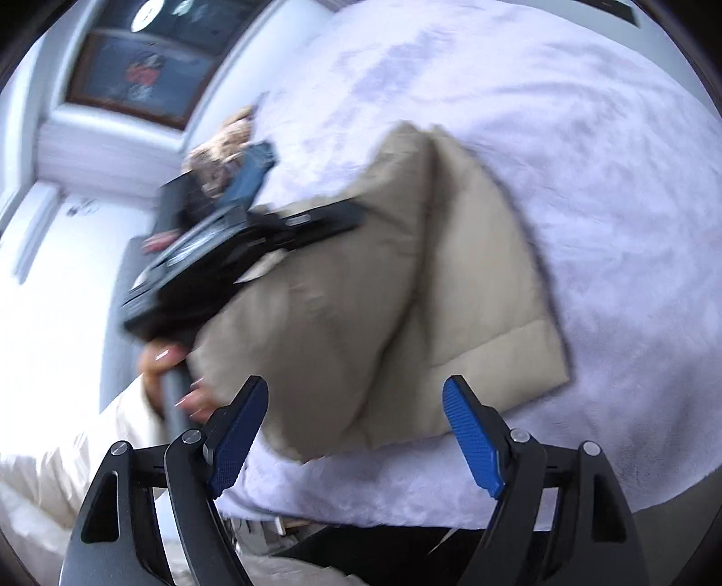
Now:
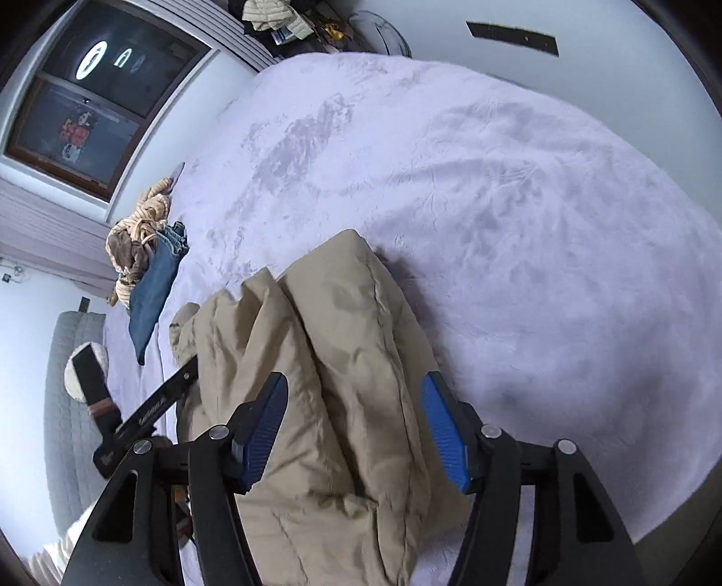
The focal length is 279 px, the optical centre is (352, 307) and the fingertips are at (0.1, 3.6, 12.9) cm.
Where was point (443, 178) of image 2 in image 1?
[542, 94]
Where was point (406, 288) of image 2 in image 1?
[515, 174]
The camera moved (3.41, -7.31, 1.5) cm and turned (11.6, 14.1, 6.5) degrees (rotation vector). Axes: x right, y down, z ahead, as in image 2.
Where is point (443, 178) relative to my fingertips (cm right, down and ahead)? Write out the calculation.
Match in image 1: (542, 94)
Lens distortion: too large to triangulate
Depth ≈ 23.7 cm
Right of the camera ≈ 8.8 cm
Down from the camera ≈ -12.4 cm
Offset = (right, down, depth) − fingertips = (8.8, -12.4, 23.7) − (0.1, 3.6, 12.9) = (8.7, -16.0, 10.8) cm
Would the fingertips close on that exact spot? no
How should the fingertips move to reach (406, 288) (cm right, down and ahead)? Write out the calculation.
Match in image 1: (515, 174)
Lens distortion: too large to triangulate
Depth ≈ 23.5 cm
Right of the camera = (x − centre x) × depth ÷ focal length = (406 − 352) × 23.5 ÷ 279 = 4.5 cm
Down from the camera = (y − centre y) × depth ÷ focal length = (288 − 307) × 23.5 ÷ 279 = -1.6 cm
Offset = (right, down, depth) − fingertips = (4.5, -1.6, 23.5) − (0.1, 3.6, 12.9) = (4.4, -5.2, 10.6) cm
Would the fingertips close on that exact spot? no
